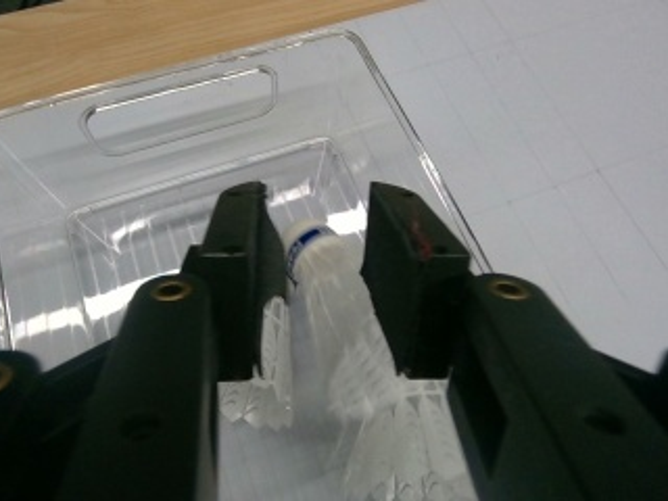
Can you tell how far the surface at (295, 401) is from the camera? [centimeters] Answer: 20.7 centimeters
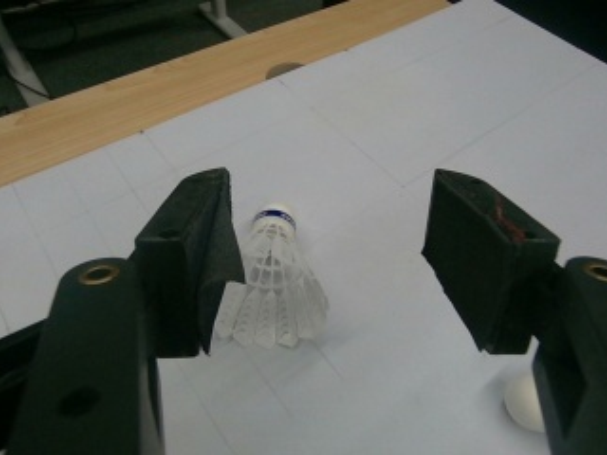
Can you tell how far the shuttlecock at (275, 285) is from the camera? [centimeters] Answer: 23.1 centimeters
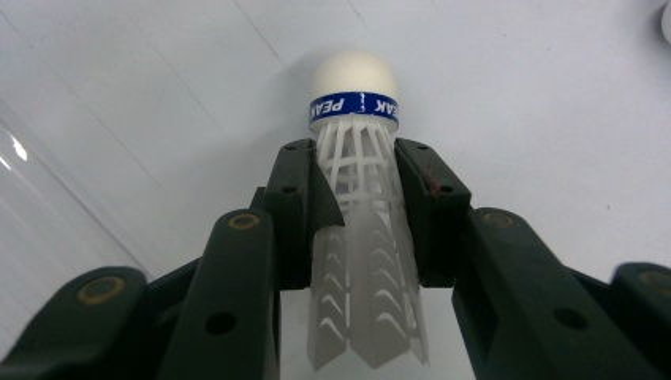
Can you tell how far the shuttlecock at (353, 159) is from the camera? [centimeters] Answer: 8.1 centimeters
